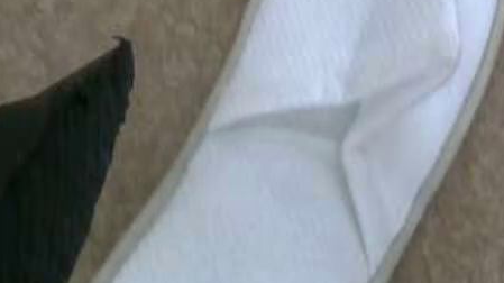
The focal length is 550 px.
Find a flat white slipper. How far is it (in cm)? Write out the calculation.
Pixel: (335, 131)
Endpoints: (200, 118), (412, 233)
Apparent size = √((412 - 200)² + (233 - 118)²) = 241 px
Real size ≈ 9.6 cm
Depth = focal length · real size / apparent size = 550 · 9.6 / 241 = 21.9 cm
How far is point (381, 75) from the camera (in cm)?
21.8
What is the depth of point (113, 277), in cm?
19.6
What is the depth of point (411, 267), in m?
0.233
